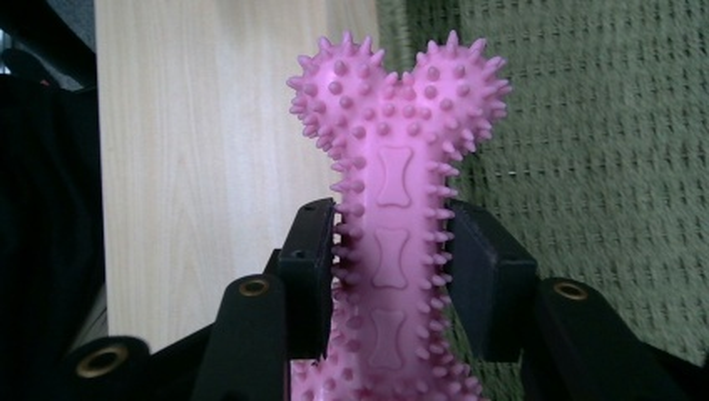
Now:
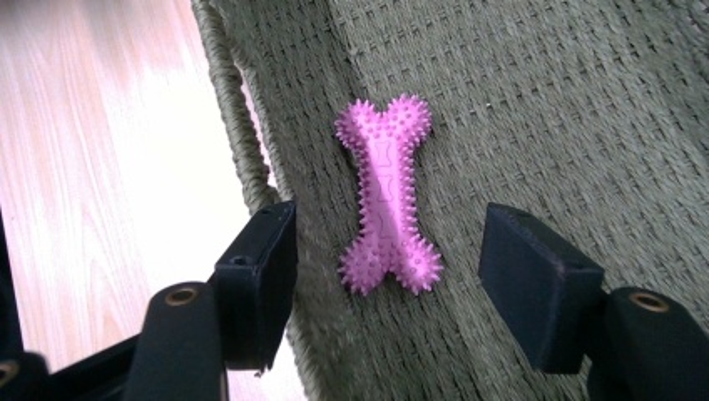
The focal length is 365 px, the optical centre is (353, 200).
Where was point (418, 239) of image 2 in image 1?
hidden
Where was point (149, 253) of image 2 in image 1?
[238, 215]
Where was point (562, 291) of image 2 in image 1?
on the gripper
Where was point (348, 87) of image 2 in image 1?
hidden
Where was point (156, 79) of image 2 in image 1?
[272, 49]
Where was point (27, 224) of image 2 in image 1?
[124, 158]
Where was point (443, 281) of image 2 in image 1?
hidden
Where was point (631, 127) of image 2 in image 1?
out of view
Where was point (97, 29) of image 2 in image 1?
out of view
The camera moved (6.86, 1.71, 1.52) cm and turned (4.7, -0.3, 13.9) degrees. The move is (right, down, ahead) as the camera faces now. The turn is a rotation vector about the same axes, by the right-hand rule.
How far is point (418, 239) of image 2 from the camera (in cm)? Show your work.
In image 1: hidden, so can't triangulate
Estimated depth ≈ 20.5 cm
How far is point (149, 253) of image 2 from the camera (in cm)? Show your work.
In image 1: (238, 215)
Lens distortion: small
Without the rotation = (238, 215) rotated by (-4.7, 0.3, -13.9) degrees = (250, 272)
Parallax in x = 250 - 149 = 101 px
Pixels from centre = 250 - 353 = -103 px
Depth = (focal length · move right - pixels from centre · move ahead) / parallax = (365 · 6.86 - (-103) · 1.52) / 101 = (2503.9 - (-156.56)) / 101 = 2660.46 / 101 = 26.3 cm
